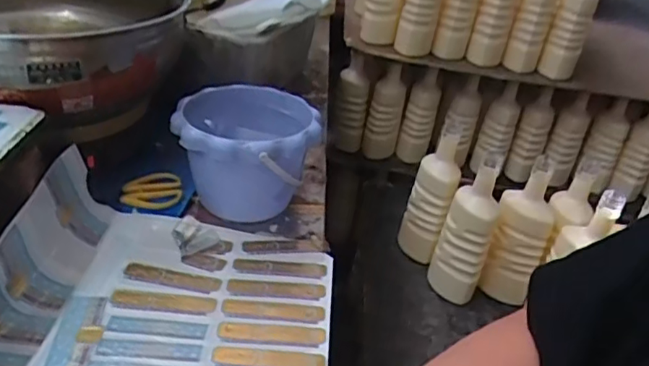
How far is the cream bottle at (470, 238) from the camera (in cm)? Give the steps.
Edges: (494, 152), (444, 299)
Actual span: about 25.3 cm
Span in the image = sqrt((494 - 444)^2 + (299 - 152)^2) = 155 px
Focal length: about 580 px
Distance from the camera = focal length * actual span / span in the image = 580 * 25.3 / 155 = 94.7 cm
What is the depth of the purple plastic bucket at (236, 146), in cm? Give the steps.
Edges: (170, 130), (321, 130)
Actual span: about 16.9 cm
Span in the image = 321 - 170 = 151 px
Distance from the camera = focal length * actual span / span in the image = 580 * 16.9 / 151 = 64.9 cm
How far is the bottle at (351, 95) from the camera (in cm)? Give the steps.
Edges: (358, 51), (344, 151)
Actual span: about 24.1 cm
Span in the image = sqrt((358 - 344)^2 + (151 - 51)^2) = 101 px
Distance from the camera = focal length * actual span / span in the image = 580 * 24.1 / 101 = 138.4 cm
